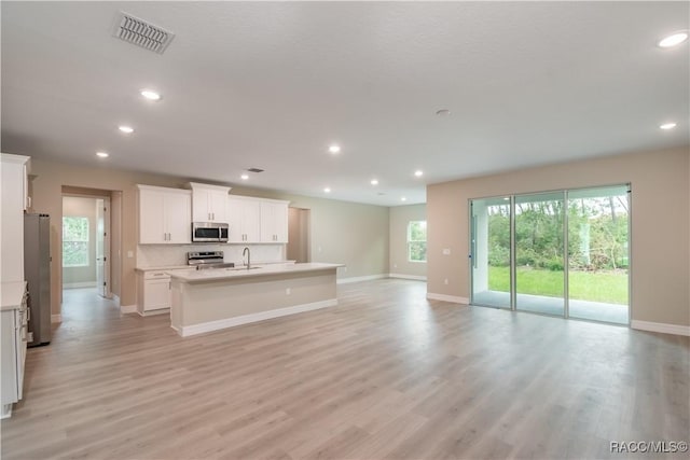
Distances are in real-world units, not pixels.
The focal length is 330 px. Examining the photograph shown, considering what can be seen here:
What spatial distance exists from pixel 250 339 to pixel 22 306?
7.61 ft

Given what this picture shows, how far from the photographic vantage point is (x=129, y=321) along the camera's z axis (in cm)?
546

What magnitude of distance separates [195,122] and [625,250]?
252 inches

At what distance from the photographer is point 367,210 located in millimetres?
11180

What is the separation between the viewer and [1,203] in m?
3.58

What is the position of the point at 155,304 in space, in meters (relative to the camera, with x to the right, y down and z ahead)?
(-3.40, 1.34, 5.89)

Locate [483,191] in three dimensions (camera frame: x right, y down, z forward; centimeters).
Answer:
(281, -79, 664)

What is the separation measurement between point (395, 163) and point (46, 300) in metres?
5.32

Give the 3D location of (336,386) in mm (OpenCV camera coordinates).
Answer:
(-75, 1451, 3041)

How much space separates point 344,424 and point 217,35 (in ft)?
9.18

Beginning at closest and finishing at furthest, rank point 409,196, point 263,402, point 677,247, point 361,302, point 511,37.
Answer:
point 511,37, point 263,402, point 677,247, point 361,302, point 409,196

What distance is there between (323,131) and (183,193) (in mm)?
3964

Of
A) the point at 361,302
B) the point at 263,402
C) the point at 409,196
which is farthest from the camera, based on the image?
the point at 409,196

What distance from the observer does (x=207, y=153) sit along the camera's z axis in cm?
485

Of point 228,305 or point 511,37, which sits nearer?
point 511,37

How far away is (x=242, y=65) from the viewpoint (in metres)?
2.42

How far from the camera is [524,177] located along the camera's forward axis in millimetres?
6062

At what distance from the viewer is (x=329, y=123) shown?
3602 mm

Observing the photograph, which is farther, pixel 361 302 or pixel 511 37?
pixel 361 302

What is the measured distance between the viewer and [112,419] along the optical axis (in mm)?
2475

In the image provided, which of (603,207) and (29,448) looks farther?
(603,207)

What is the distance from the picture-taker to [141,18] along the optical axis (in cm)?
190

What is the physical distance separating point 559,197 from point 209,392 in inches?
238
